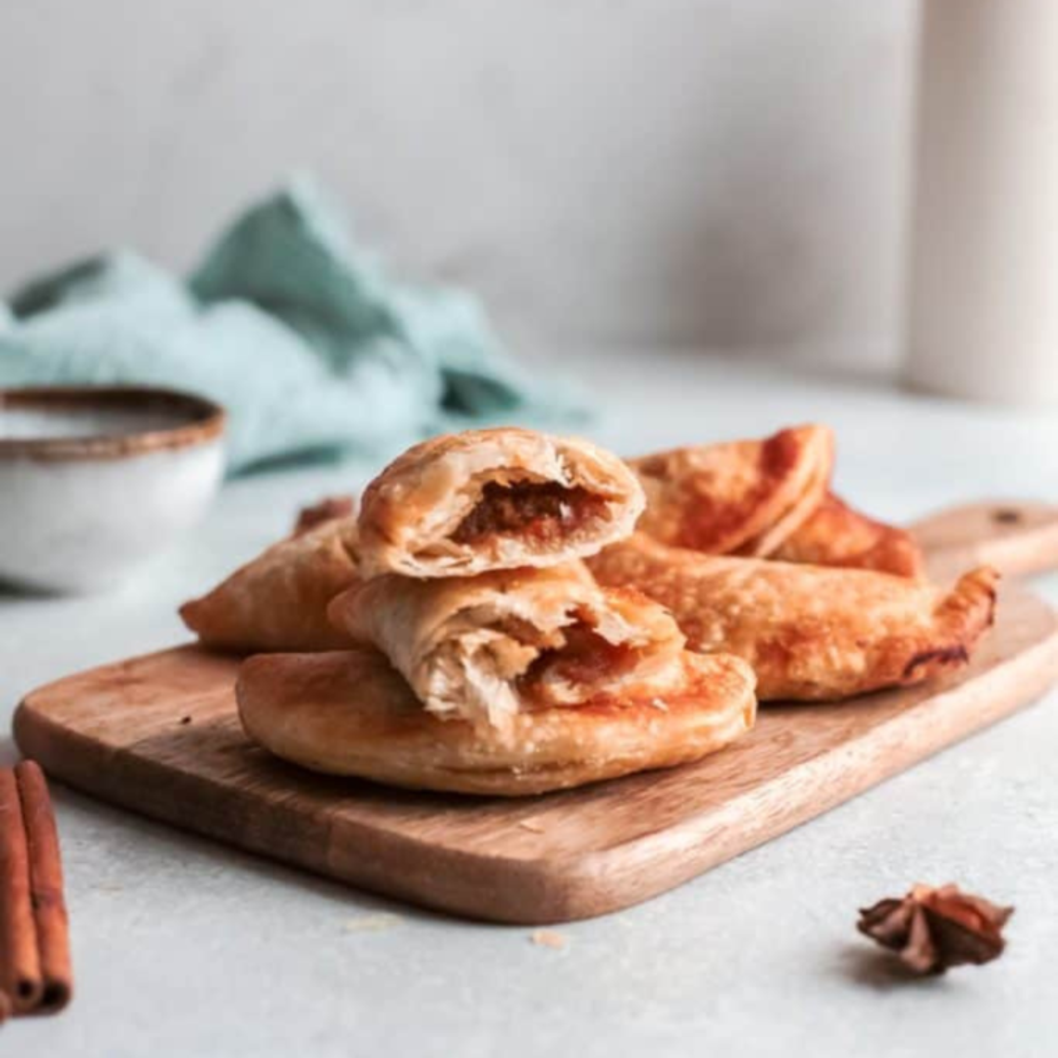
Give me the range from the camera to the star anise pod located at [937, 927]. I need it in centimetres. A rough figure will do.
58
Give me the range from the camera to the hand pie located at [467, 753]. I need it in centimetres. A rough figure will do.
61
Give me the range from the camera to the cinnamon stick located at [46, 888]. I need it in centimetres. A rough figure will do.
59
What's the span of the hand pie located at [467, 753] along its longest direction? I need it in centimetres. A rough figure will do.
10
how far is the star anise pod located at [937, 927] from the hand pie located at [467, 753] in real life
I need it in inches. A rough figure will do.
4
